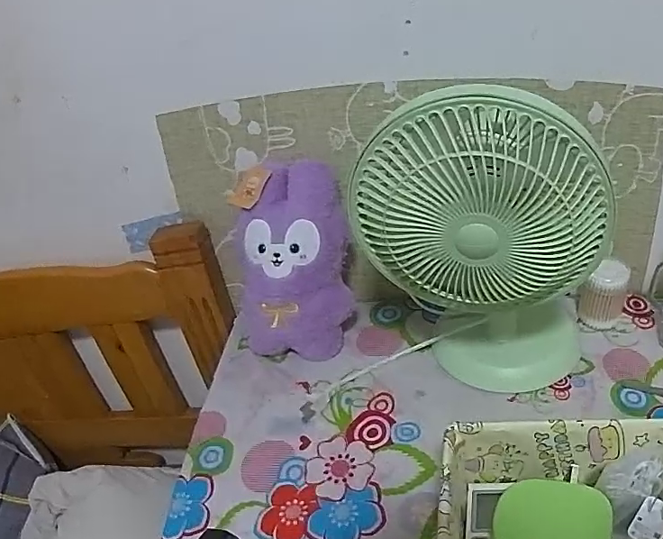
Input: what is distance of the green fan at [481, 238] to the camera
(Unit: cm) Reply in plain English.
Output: The camera sees the green fan at [481, 238] at a depth of 41.4 cm.
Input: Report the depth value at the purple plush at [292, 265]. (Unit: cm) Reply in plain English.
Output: The depth of the purple plush at [292, 265] is 61.1 cm.
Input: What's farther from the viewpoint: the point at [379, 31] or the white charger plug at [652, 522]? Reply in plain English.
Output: In this photo, of the point at [379, 31] and the white charger plug at [652, 522], the more distant one is the point at [379, 31].
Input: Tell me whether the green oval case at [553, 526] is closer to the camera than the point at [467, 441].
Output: yes
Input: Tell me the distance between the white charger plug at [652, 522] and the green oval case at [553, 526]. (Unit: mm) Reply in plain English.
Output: A string stretched from the white charger plug at [652, 522] to the green oval case at [553, 526] would measure 80 mm.
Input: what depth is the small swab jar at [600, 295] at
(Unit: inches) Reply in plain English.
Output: Along the camera's viewing axis, the small swab jar at [600, 295] is 23.1 in out.
